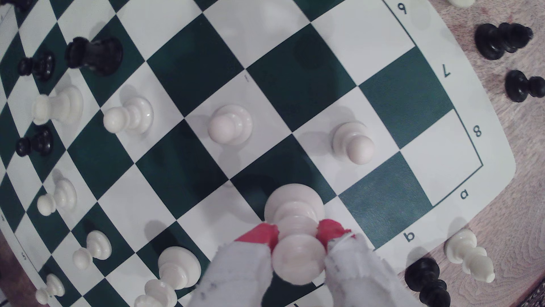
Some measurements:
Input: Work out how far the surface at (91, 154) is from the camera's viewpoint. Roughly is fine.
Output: Roughly 0.16 metres
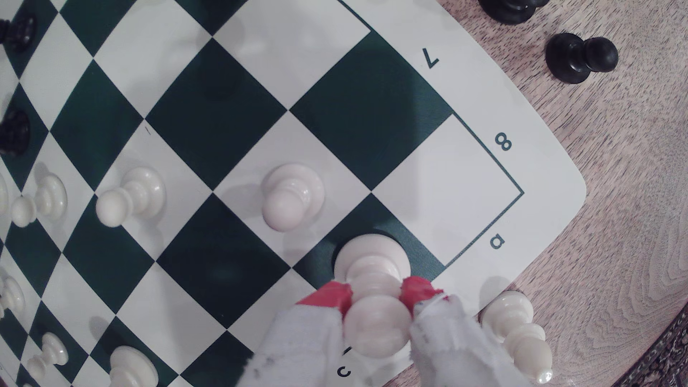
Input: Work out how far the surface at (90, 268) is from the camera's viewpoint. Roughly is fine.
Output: Roughly 0.14 metres
